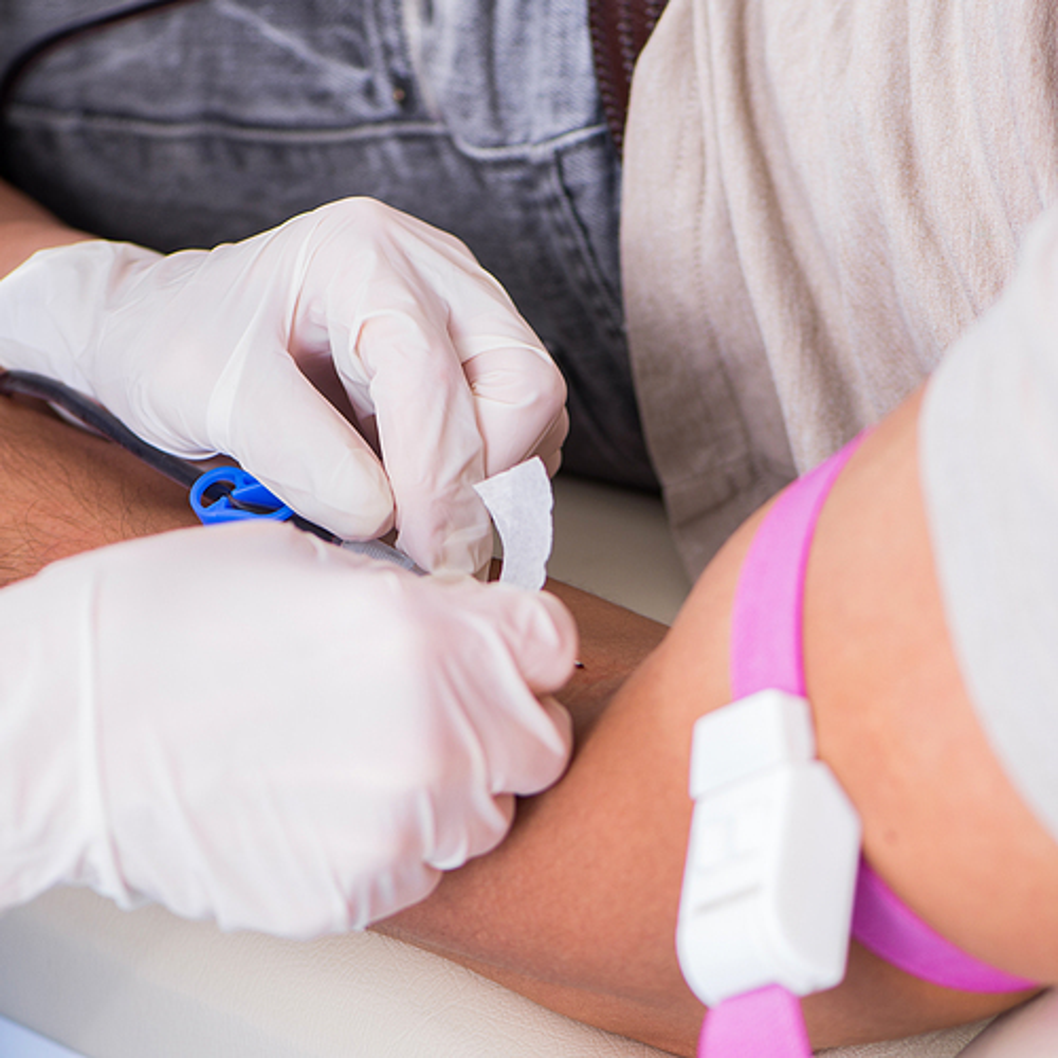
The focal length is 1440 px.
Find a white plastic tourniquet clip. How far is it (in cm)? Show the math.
Pixel: (767, 855)
Edges: (762, 690), (762, 987)
Size in the image = 987 - 690 = 297 px
True size ≈ 6.0 cm
Depth = focal length * true size / size in the image = 1440 * 6.0 / 297 = 29.1 cm
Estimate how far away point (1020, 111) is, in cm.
41.1
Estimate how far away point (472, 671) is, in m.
0.339
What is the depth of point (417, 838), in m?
0.329
